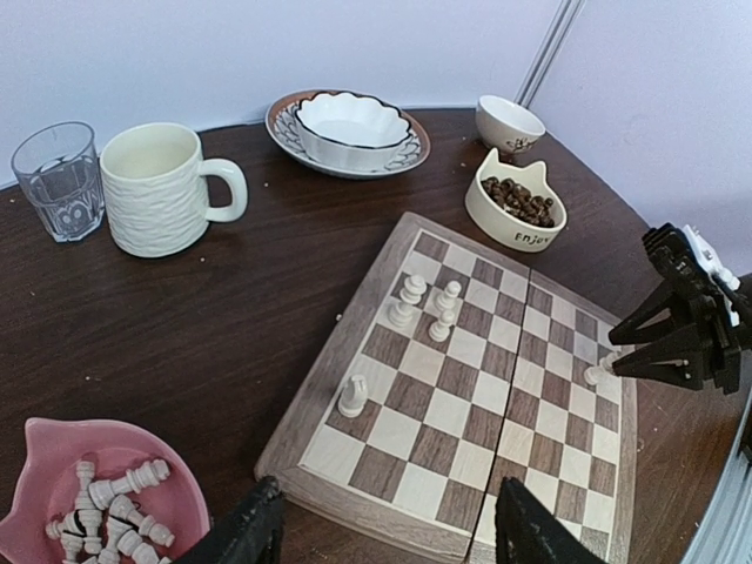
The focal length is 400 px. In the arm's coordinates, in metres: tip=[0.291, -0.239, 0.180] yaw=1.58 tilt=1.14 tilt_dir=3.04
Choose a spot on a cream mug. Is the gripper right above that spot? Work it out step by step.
Cream mug: at (147, 200)
Going straight down, the gripper lands at: (326, 542)
Offset right in the image ≈ -0.173 m
Offset up in the image ≈ 0.207 m
Image right, in the arm's axes = (cos(yaw), sin(yaw)) = (cos(1.58), sin(1.58)) = (-0.009, 1.000)
Image up, in the arm's axes = (-sin(yaw), cos(yaw)) = (-1.000, -0.009)
Move = offset right × image right + offset up × image up = -0.173 × (-0.009, 1.000) + 0.207 × (-1.000, -0.009) = (-0.205, -0.175) m
Goal = tip + move = (0.291, -0.239) + (-0.205, -0.175) = (0.086, -0.414) m
Length of the move = √((-0.205)² + (-0.175)²) = 0.270 m
Lined up (within 0.02 m)? 0.270 ≥ 0.02, so no
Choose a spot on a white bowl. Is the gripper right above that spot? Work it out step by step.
White bowl: at (515, 234)
Going straight down, the gripper lands at: (326, 542)
Offset right in the image ≈ 0.181 m
Offset up in the image ≈ 0.313 m
Image right, in the arm's axes = (cos(yaw), sin(yaw)) = (cos(1.58), sin(1.58)) = (-0.009, 1.000)
Image up, in the arm's axes = (-sin(yaw), cos(yaw)) = (-1.000, -0.009)
Move = offset right × image right + offset up × image up = 0.181 × (-0.009, 1.000) + 0.313 × (-1.000, -0.009) = (-0.315, 0.178) m
Goal = tip + move = (0.291, -0.239) + (-0.315, 0.178) = (-0.024, -0.061) m
Length of the move = √((-0.315)² + 0.178²) = 0.362 m
Lined up (within 0.02 m)? 0.362 ≥ 0.02, so no
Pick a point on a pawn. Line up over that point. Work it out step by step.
Pawn: at (440, 328)
Going straight down, the gripper lands at: (326, 542)
Offset right in the image ≈ 0.072 m
Offset up in the image ≈ 0.158 m
Image right, in the arm's axes = (cos(yaw), sin(yaw)) = (cos(1.58), sin(1.58)) = (-0.009, 1.000)
Image up, in the arm's axes = (-sin(yaw), cos(yaw)) = (-1.000, -0.009)
Move = offset right × image right + offset up × image up = 0.072 × (-0.009, 1.000) + 0.158 × (-1.000, -0.009) = (-0.159, 0.071) m
Goal = tip + move = (0.291, -0.239) + (-0.159, 0.071) = (0.132, -0.168) m
Length of the move = √((-0.159)² + 0.071²) = 0.174 m
Already lined up (within 0.02 m)? 0.174 ≥ 0.02, so no
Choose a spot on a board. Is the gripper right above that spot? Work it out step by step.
Board: at (495, 402)
Going straight down, the gripper lands at: (326, 542)
Offset right in the image ≈ 0.118 m
Offset up in the image ≈ 0.104 m
Image right, in the arm's axes = (cos(yaw), sin(yaw)) = (cos(1.58), sin(1.58)) = (-0.009, 1.000)
Image up, in the arm's axes = (-sin(yaw), cos(yaw)) = (-1.000, -0.009)
Move = offset right × image right + offset up × image up = 0.118 × (-0.009, 1.000) + 0.104 × (-1.000, -0.009) = (-0.105, 0.117) m
Goal = tip + move = (0.291, -0.239) + (-0.105, 0.117) = (0.186, -0.122) m
Length of the move = √((-0.105)² + 0.117²) = 0.157 m
Lined up (within 0.02 m)? 0.157 ≥ 0.02, so no
